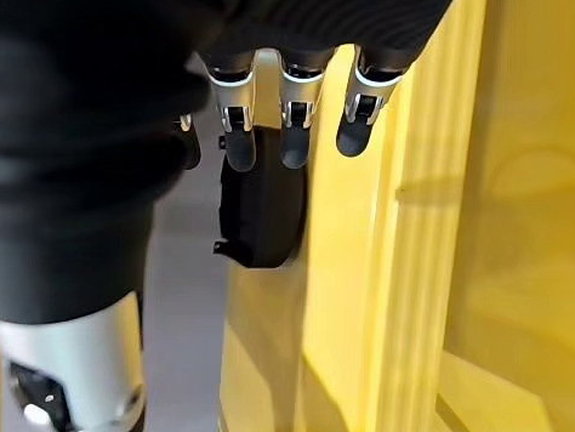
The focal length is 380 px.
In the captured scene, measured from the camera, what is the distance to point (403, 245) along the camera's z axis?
20.2 centimetres

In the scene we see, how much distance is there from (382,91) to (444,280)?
0.127 m

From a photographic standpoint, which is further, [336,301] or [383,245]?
[336,301]

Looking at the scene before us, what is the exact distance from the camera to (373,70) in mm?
115

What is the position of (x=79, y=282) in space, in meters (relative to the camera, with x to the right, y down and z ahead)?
(-0.033, 0.010, 0.060)

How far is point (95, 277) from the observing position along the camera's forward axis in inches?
2.38

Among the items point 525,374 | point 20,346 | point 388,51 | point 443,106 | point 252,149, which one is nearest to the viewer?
point 20,346

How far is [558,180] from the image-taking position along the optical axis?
1.505 ft

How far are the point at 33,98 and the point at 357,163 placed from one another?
0.202m

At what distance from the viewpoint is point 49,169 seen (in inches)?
2.02

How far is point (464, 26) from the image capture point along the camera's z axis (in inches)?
7.82

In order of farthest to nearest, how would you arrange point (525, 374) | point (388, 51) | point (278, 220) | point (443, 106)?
point (525, 374)
point (278, 220)
point (443, 106)
point (388, 51)

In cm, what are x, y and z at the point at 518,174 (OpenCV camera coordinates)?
(30.2, -5.4, 51.2)

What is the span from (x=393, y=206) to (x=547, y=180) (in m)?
0.377

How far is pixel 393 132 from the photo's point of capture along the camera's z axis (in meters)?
0.203

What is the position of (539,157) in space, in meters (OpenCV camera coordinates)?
(0.311, -0.072, 0.485)

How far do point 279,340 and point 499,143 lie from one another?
0.416 metres

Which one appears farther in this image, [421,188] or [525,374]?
[525,374]

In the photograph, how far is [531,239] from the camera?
489 millimetres

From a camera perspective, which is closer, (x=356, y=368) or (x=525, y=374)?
(x=356, y=368)

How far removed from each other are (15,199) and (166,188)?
0.068 feet

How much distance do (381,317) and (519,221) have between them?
39.6cm

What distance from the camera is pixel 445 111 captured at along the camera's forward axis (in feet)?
0.659
